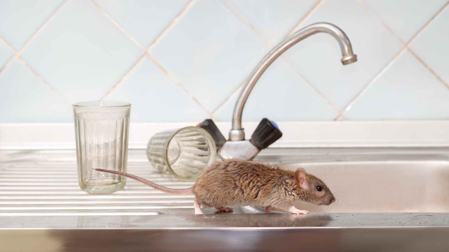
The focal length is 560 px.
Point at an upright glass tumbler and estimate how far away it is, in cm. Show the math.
Pixel: (101, 144)
Edges: (100, 192), (103, 102)
Apparent span = sqrt((103 - 100)**2 + (192 - 102)**2) = 90 px
Real span ~ 10.6 cm
Depth = focal length * real span / apparent span = 560 * 10.6 / 90 = 66.0 cm
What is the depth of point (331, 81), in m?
0.90
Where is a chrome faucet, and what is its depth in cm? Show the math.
Pixel: (237, 129)
Edges: (223, 157), (328, 24)
Apparent span = sqrt((328 - 223)**2 + (157 - 24)**2) = 169 px
Real span ~ 23.6 cm
Depth = focal length * real span / apparent span = 560 * 23.6 / 169 = 78.2 cm
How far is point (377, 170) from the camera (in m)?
0.79
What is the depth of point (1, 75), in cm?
88.7
